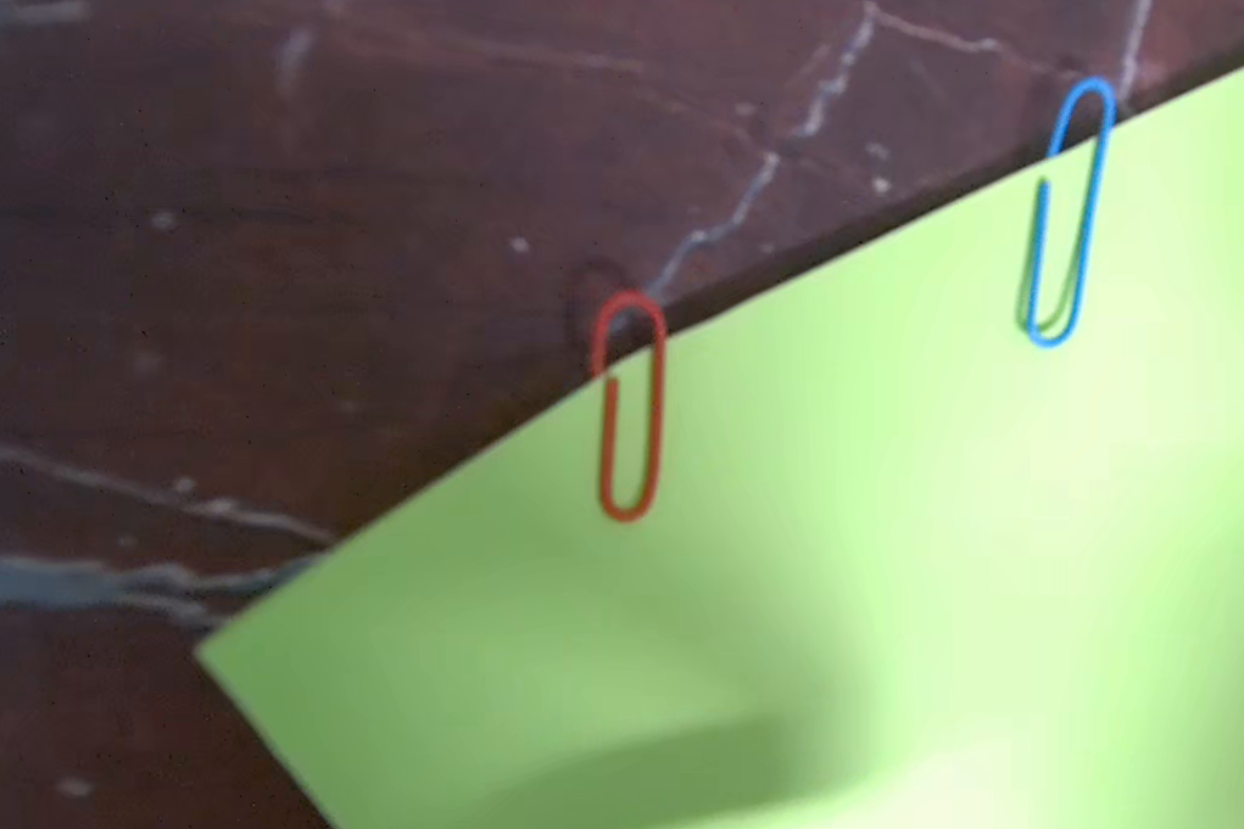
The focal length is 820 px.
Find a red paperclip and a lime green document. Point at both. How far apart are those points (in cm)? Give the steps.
Red paperclip: at (625, 515), depth ≈ 8.8 cm
Lime green document: at (926, 698), depth ≈ 11.4 cm
Gap across the image ≈ 4.6 cm
Depth gap = 11.4 - 8.8 = 2.6 cm
Straight-line distance = sqrt(gap across the image^2 + depth gap^2) = sqrt(4.6^2 + 2.6^2) = 5.3 cm
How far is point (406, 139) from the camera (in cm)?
7.0
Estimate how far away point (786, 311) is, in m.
0.089
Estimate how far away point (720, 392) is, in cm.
8.8
